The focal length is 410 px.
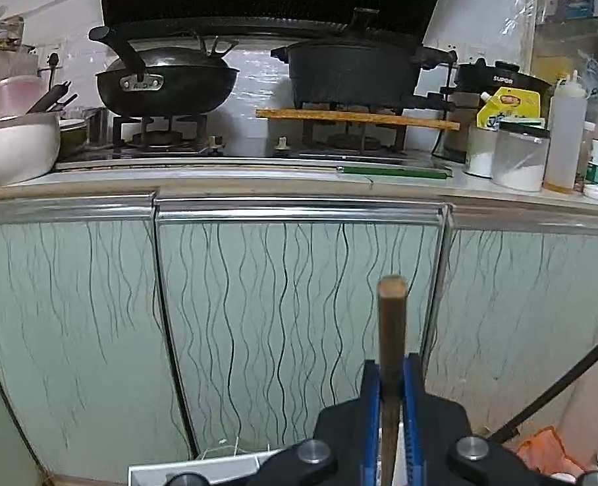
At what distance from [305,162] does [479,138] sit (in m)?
0.349

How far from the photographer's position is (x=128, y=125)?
34.45 inches

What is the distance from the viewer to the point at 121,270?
2.002ft

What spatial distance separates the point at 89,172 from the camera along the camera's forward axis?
607 mm

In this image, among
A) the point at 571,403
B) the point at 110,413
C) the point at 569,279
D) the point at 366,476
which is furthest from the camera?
the point at 571,403

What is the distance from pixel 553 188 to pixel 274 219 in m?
0.537

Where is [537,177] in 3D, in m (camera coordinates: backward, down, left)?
(-0.637, -0.128, -0.423)

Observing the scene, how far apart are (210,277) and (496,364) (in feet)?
1.834

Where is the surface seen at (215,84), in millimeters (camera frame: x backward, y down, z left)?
(-787, -324, 185)

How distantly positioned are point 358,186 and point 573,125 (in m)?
0.459

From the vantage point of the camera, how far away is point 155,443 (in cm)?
73.2

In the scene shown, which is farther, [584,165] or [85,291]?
[584,165]

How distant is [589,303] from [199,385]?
0.795 m

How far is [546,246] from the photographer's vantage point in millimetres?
623

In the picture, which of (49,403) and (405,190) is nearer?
(405,190)

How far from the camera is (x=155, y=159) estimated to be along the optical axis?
65.1 centimetres

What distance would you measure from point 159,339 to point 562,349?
0.804 metres

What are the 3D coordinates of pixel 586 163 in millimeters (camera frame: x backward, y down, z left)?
(-692, -184, -597)

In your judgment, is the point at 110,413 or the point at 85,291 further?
the point at 110,413

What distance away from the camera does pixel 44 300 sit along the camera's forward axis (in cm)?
61.7

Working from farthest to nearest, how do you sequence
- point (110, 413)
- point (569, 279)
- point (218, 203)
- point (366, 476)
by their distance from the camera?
point (110, 413) → point (569, 279) → point (218, 203) → point (366, 476)

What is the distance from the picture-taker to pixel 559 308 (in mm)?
670

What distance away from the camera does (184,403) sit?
2.297 feet
